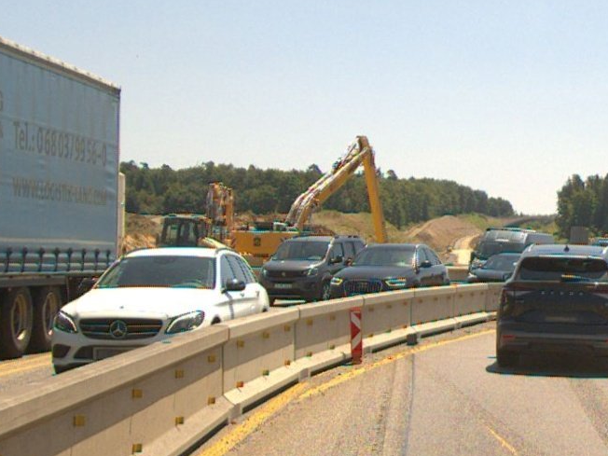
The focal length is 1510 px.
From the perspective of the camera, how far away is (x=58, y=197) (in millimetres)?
22229

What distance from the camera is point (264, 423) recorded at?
1311 cm

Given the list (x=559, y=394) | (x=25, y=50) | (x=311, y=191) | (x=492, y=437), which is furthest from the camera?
(x=311, y=191)

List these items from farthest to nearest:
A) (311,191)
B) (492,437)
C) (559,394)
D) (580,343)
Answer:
(311,191) → (580,343) → (559,394) → (492,437)

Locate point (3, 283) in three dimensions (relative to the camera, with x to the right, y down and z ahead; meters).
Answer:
(-3.85, 0.68, 20.21)

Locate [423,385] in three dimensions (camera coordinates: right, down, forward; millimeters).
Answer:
(1321, 1667, 16676)

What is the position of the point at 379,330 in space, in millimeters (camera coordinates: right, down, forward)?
(1118, 1462, 22536)

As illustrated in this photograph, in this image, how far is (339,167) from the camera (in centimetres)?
7817

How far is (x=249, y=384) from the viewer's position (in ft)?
45.9

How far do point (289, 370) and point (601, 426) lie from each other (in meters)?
4.34

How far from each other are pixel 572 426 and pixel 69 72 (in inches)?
468

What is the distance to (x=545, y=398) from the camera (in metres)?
15.7

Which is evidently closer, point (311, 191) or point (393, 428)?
point (393, 428)

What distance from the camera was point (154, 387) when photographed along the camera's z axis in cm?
1024

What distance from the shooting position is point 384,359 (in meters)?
20.3

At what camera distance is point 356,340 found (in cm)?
2000

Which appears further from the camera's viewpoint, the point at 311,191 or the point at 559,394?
the point at 311,191

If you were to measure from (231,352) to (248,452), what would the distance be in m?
2.47

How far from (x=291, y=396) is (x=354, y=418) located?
77.7 inches

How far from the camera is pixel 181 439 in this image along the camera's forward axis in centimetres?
1088

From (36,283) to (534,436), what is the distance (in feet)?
35.8

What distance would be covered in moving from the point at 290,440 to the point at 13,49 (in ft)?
33.1

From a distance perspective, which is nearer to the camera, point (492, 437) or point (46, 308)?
point (492, 437)
